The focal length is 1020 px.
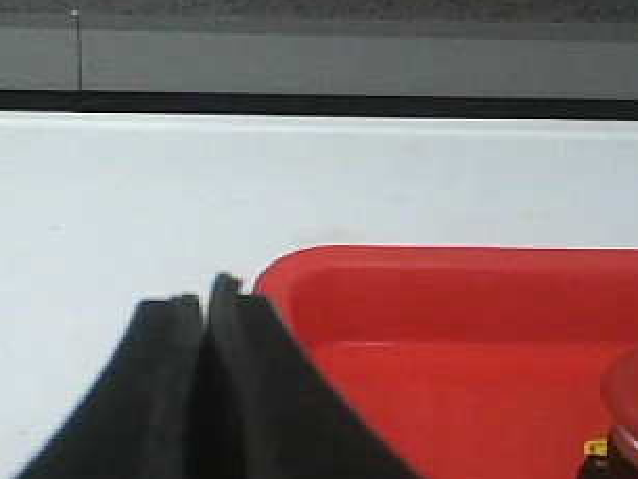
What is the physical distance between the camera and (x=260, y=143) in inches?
21.00

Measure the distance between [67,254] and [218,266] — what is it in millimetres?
65

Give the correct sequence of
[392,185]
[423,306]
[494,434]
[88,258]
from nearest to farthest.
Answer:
[494,434]
[423,306]
[88,258]
[392,185]

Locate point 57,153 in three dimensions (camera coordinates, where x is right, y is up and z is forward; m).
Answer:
(-0.131, 0.042, 0.505)

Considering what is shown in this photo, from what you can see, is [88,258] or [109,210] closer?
[88,258]

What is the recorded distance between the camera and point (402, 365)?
39.4 centimetres

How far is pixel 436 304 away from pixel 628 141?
221 mm

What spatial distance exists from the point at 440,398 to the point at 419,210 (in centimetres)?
13.0

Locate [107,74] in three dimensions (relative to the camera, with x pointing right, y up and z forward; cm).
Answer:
(-11.4, 8.9, 54.4)

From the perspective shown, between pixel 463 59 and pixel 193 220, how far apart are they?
190 millimetres

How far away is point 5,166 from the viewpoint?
491mm

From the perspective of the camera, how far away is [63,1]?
50.6 centimetres

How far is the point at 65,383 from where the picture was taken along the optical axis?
36.9 centimetres

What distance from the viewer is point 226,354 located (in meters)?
0.105

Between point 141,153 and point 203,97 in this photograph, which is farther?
point 203,97

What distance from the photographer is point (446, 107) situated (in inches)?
22.89

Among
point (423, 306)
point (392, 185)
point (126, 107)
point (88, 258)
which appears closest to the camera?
point (423, 306)

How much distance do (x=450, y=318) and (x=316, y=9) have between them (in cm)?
19.7

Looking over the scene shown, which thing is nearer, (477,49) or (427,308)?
(427,308)

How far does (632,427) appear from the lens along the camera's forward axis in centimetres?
26.9

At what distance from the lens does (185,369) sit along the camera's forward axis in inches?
4.13

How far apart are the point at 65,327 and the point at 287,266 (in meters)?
0.089

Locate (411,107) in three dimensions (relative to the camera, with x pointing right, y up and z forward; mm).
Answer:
(52, 74, 580)
